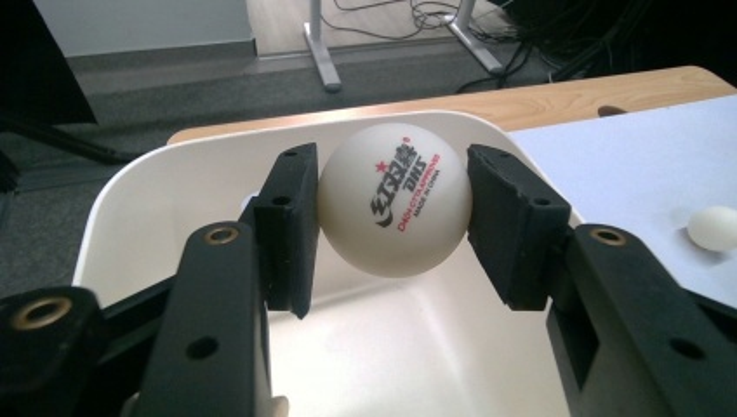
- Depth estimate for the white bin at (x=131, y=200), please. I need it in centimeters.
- It's roughly 15.5 cm from the lens.
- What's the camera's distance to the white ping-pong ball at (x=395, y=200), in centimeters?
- Somewhere near 10.0 cm.
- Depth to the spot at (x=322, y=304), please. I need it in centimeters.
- The camera is 26.9 cm from the spot at (x=322, y=304).
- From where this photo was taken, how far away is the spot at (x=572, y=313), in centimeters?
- Around 7.8 cm.
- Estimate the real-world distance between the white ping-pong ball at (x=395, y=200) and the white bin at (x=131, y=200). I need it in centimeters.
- Straight line: 11.9 cm.
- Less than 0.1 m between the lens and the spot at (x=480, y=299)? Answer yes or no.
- No
